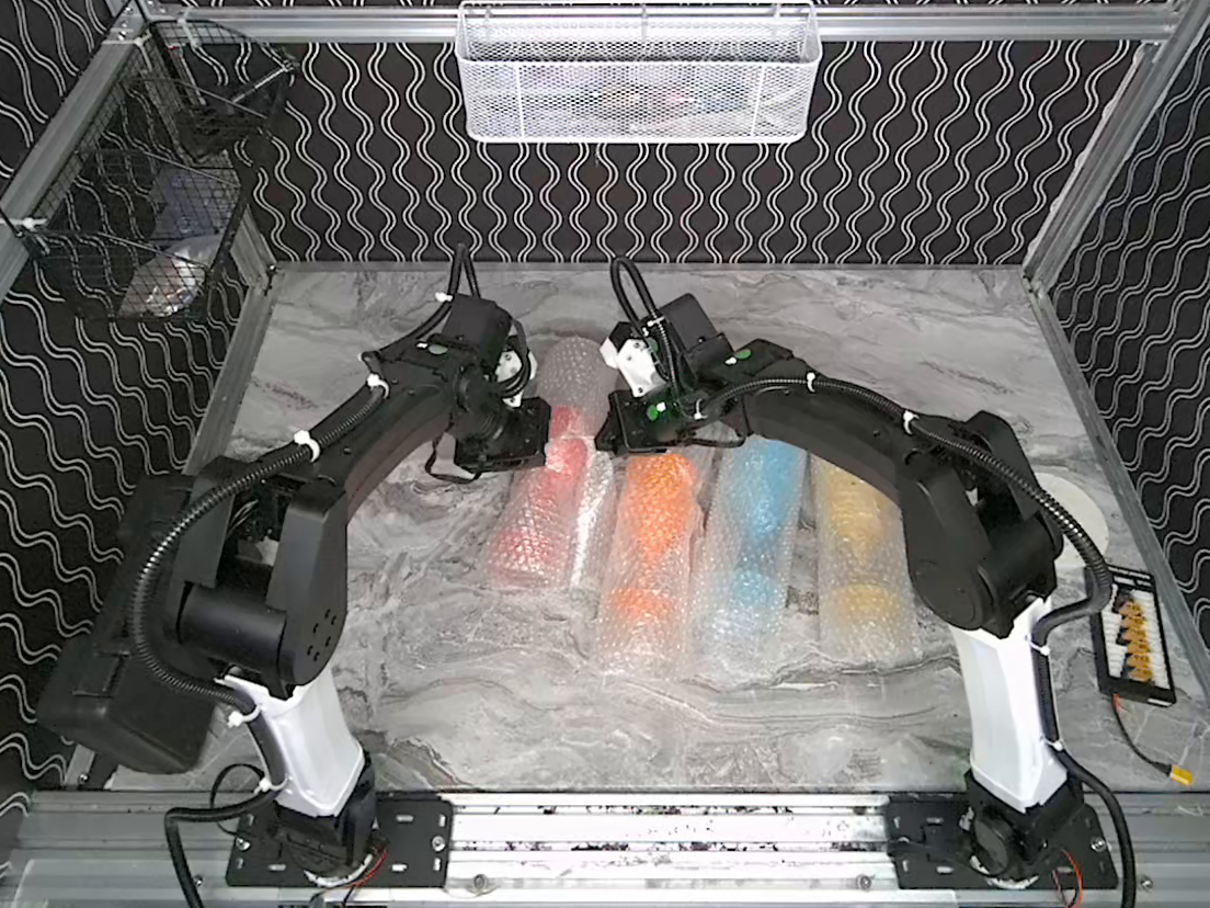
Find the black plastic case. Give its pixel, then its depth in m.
(121, 702), 0.667 m
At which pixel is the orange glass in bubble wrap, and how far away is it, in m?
(646, 621), 0.811 m
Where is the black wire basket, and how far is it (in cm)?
(135, 199), 95.2 cm
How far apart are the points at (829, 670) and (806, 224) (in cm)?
63.3
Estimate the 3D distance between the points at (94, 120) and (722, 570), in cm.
77.9
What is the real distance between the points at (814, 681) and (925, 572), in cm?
34.6
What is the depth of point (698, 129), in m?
0.925
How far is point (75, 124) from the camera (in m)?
0.807
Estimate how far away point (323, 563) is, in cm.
49.6
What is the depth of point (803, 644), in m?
0.884
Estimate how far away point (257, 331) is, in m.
1.175
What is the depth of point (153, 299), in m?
0.789
